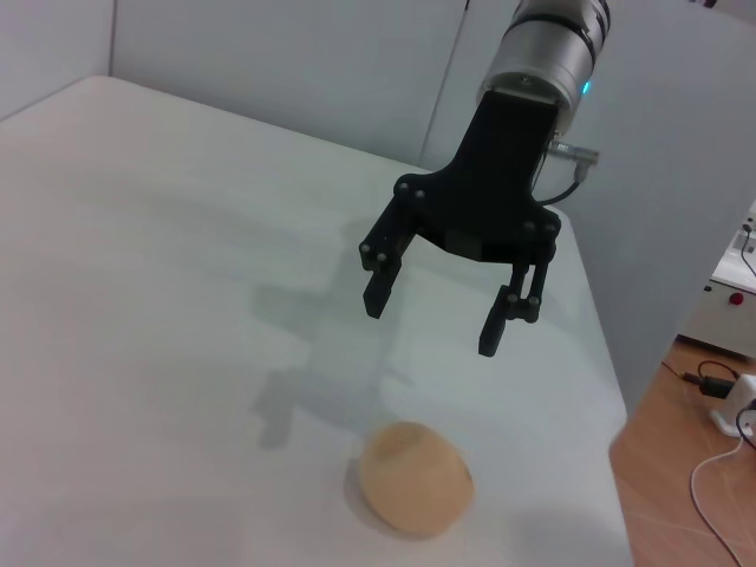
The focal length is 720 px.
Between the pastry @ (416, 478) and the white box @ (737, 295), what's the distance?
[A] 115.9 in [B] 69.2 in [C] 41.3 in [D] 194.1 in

[B]

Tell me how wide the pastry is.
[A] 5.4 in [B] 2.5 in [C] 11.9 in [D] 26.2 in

[B]

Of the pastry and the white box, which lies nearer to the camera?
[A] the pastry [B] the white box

[A]

